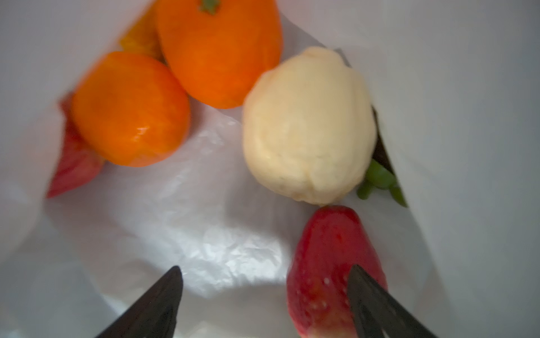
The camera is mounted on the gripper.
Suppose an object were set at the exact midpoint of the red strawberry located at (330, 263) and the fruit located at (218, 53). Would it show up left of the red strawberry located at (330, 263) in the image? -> Yes
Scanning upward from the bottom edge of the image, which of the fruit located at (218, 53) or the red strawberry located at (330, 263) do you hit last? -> The fruit
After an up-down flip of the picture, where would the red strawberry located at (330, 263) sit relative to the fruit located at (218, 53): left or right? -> Right
